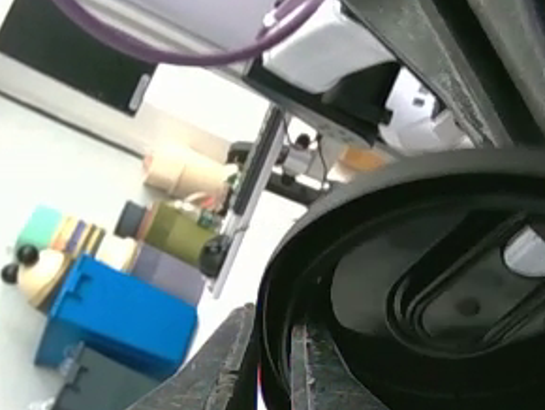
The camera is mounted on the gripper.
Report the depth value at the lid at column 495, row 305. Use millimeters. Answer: 155mm.
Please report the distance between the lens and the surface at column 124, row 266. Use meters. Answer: 2.649m.
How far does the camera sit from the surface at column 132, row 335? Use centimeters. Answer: 247.5cm.
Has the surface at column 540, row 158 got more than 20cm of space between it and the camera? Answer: No.
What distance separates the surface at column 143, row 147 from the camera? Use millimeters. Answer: 3195mm.
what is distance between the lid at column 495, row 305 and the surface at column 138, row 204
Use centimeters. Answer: 272.5cm.
